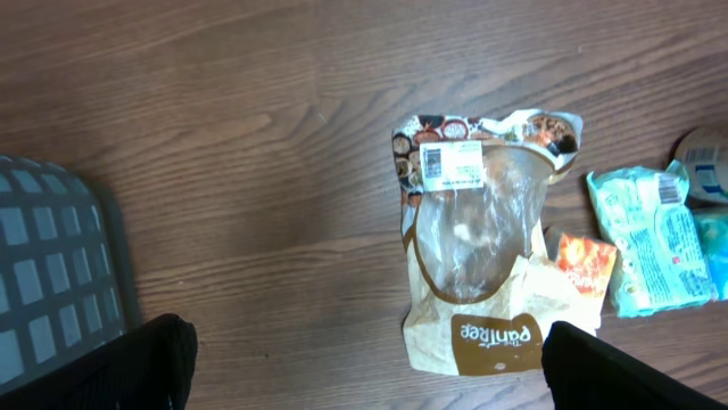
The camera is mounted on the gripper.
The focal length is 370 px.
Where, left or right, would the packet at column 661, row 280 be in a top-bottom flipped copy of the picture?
right
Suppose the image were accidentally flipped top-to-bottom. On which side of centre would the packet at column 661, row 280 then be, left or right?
right
